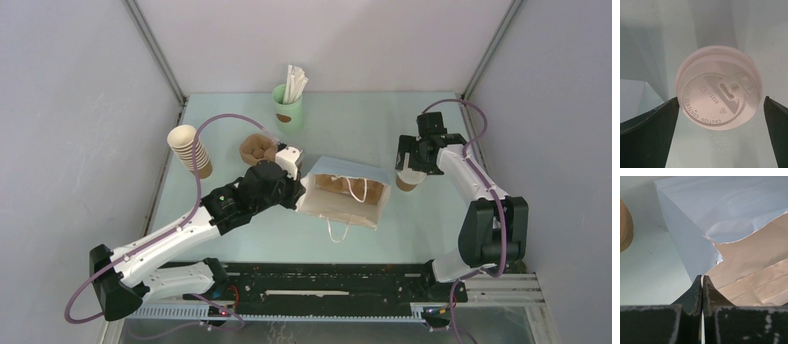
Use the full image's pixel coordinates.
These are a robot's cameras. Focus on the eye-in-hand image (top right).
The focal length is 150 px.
From the fingertips, the distance to the white lid near (720, 87) comes to 1.7 centimetres.
